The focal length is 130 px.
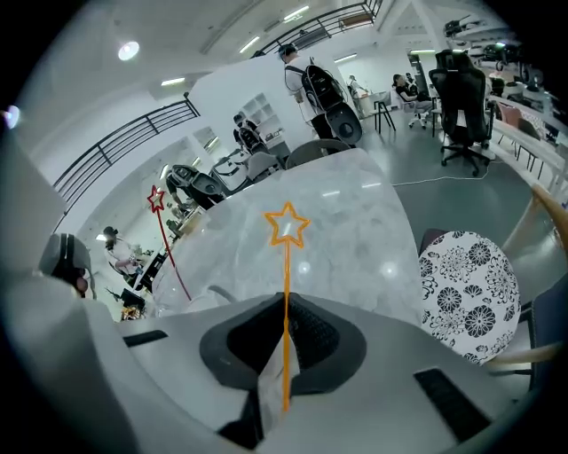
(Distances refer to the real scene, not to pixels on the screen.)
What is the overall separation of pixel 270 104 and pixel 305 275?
3.884m

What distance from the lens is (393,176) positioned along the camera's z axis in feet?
4.167

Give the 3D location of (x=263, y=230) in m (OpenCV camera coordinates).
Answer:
(-0.056, 0.005, 0.313)

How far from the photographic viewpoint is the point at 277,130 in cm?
305.6

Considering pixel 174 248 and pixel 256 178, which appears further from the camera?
pixel 256 178

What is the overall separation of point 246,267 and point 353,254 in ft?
0.643

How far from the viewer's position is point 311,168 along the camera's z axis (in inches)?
16.72

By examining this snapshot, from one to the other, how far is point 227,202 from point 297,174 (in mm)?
451

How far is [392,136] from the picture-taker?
196.1 cm

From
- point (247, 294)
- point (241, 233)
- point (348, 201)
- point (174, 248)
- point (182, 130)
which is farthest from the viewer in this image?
point (182, 130)

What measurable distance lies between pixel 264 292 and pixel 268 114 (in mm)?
3941

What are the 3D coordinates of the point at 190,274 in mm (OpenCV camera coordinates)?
(-315, 152, 369)

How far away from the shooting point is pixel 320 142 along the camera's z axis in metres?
1.019

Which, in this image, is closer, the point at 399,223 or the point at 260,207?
the point at 399,223

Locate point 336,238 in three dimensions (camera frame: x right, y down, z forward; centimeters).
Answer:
(7.5, 1.5, 19.2)

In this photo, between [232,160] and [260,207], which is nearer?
[260,207]

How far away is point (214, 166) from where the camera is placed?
3.054m

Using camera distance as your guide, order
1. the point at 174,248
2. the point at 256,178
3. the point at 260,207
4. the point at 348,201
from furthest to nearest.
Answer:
1. the point at 256,178
2. the point at 174,248
3. the point at 260,207
4. the point at 348,201

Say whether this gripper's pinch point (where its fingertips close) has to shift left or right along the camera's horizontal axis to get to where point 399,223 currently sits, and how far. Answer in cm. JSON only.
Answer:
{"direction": "right", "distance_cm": 16.0}

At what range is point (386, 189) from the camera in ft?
0.653

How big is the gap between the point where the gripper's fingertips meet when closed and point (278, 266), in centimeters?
10.9

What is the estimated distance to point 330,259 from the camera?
174 millimetres

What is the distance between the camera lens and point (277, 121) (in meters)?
2.862

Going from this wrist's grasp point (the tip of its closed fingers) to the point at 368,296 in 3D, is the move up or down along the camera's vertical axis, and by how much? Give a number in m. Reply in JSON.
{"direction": "down", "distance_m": 0.019}

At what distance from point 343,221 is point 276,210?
181 millimetres

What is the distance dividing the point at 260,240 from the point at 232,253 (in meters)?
0.091

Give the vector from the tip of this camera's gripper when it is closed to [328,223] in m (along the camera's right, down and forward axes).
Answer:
(0.078, -0.060, 0.113)
